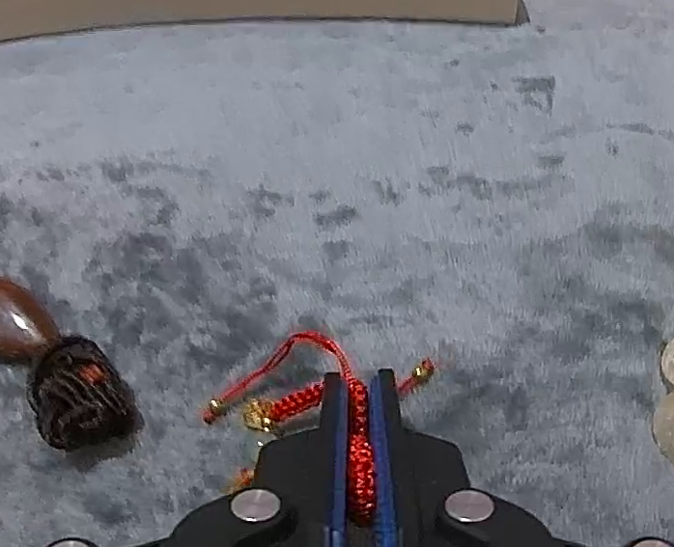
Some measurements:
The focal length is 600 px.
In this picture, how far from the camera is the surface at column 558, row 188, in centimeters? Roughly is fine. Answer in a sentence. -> The surface at column 558, row 188 appears at a camera distance of 19 centimetres.
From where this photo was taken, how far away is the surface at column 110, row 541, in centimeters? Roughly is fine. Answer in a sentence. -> The estimated depth of the surface at column 110, row 541 from the camera is 12 centimetres.
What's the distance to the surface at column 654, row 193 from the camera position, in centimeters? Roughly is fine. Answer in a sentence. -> The surface at column 654, row 193 lies at roughly 18 centimetres from the camera.
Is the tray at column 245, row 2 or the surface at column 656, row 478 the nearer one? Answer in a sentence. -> Looking at the tray at column 245, row 2 and the surface at column 656, row 478, the camera sits closer to the surface at column 656, row 478.
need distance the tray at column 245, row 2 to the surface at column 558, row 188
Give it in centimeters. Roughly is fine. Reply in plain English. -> Straight-line distance, the tray at column 245, row 2 to the surface at column 558, row 188: 19 centimetres.
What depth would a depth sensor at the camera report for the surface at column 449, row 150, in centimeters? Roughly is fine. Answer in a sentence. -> Seen from the camera, the surface at column 449, row 150 lies at a depth of 20 centimetres.
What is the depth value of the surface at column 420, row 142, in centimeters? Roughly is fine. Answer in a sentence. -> In this image, the depth of the surface at column 420, row 142 is roughly 21 centimetres.
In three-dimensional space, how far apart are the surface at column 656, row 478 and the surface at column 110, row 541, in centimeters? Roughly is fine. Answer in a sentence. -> As the crow flies, the surface at column 656, row 478 to the surface at column 110, row 541 is 13 centimetres.
